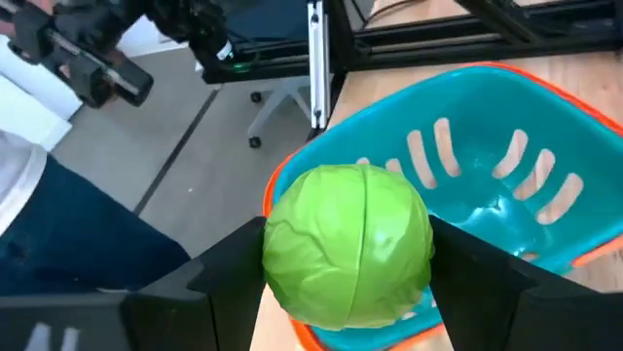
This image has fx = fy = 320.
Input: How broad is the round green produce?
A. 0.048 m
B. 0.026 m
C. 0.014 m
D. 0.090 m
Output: A.
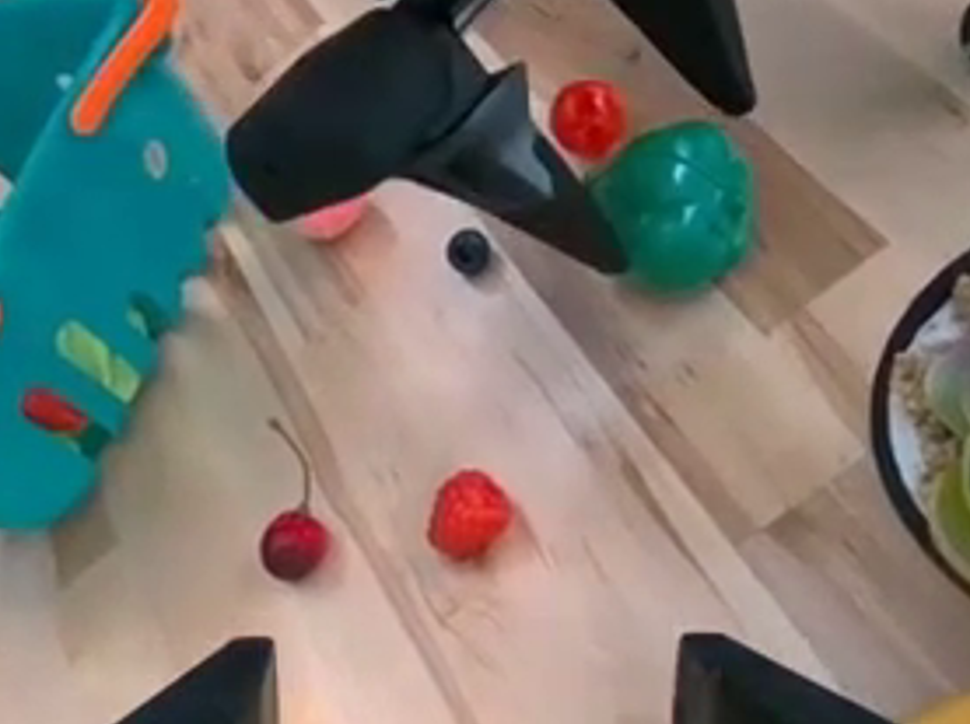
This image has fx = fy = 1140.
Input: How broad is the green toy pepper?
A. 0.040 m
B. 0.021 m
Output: A.
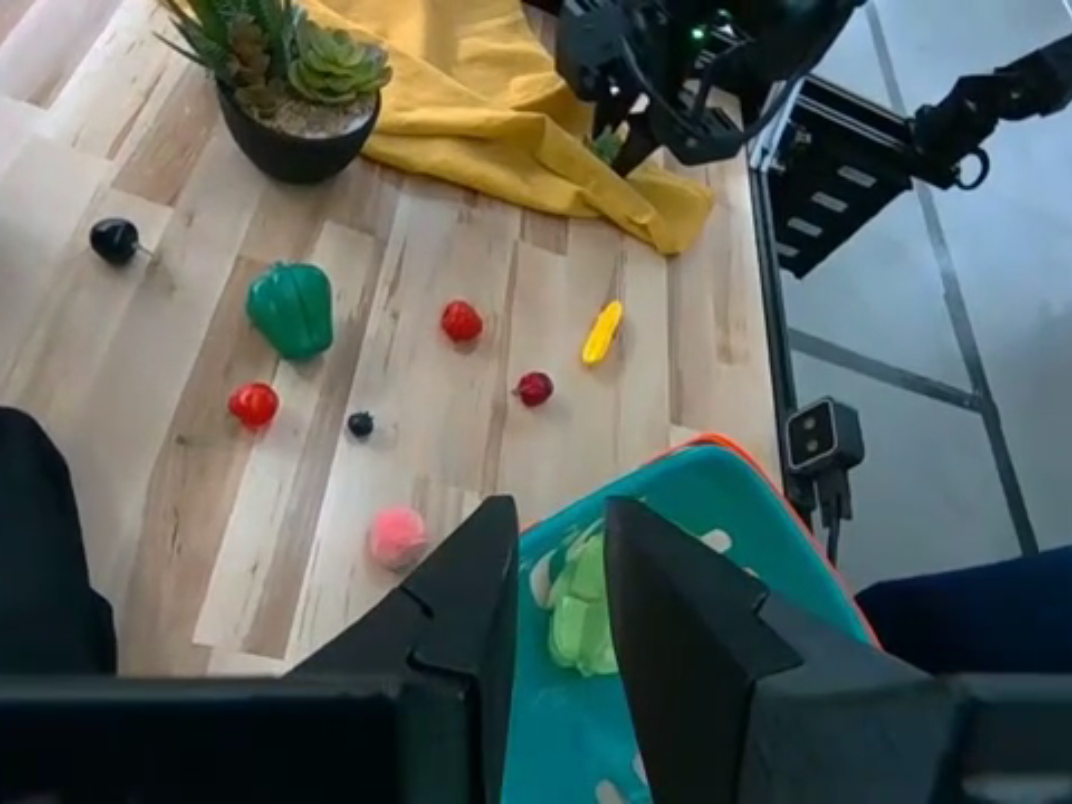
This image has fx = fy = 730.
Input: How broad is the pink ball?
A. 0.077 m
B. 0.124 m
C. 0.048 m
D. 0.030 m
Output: D.
